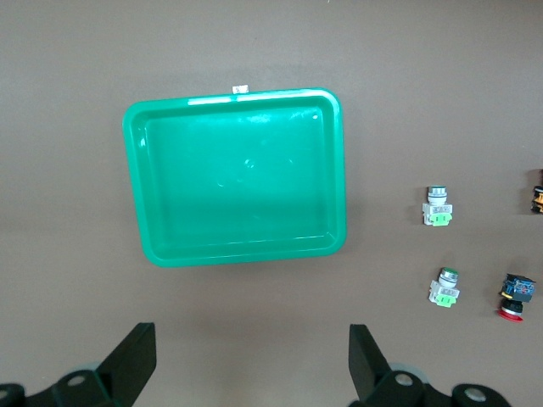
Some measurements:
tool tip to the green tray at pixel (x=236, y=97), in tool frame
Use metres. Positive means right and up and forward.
(-0.046, 0.196, 0.339)
